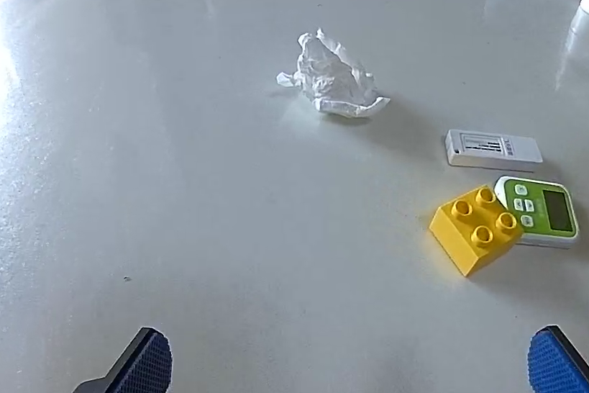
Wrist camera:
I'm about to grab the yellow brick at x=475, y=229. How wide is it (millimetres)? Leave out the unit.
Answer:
35
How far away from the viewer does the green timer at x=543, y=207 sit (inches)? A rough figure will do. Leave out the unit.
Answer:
9
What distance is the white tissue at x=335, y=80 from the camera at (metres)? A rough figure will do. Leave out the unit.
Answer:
0.23
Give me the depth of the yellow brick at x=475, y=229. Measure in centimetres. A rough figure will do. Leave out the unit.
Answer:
19
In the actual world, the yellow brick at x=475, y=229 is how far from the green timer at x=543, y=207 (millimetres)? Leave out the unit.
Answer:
57
